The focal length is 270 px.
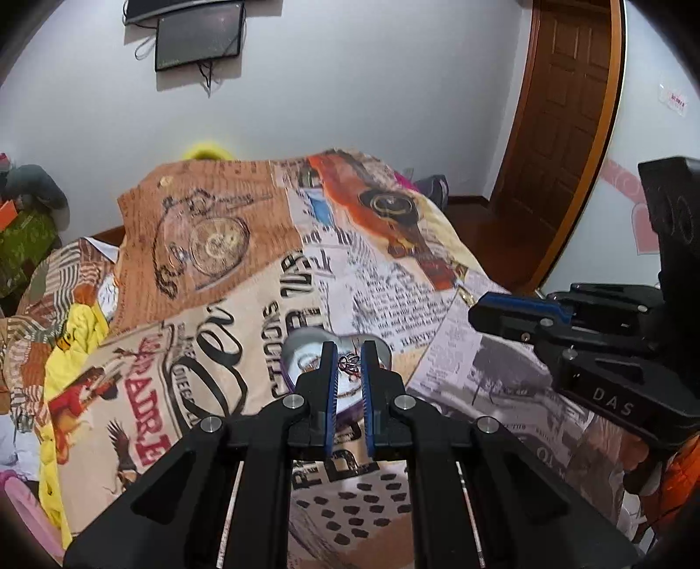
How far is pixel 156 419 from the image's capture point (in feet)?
0.59

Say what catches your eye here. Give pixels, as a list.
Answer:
- small silver filigree earring (348, 362)
- wooden door (564, 131)

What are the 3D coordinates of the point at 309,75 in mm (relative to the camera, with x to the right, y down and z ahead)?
(-200, -1001, 1016)

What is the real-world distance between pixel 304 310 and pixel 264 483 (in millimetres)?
250

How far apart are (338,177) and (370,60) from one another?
945 mm

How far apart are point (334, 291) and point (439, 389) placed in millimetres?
164

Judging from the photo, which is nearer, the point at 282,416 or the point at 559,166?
the point at 282,416

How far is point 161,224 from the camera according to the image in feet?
1.40

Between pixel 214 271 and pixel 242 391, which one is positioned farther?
pixel 214 271

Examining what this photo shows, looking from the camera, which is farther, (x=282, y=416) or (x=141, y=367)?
(x=141, y=367)

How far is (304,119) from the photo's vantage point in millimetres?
1176

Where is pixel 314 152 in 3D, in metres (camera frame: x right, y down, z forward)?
(-0.194, -0.702, 1.328)

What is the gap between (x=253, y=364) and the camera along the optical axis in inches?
9.90

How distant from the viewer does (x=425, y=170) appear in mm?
1691

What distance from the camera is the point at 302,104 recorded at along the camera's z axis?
1116 mm

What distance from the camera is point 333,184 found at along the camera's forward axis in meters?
0.69

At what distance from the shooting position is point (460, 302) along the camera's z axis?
340mm

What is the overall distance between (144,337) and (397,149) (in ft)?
5.27
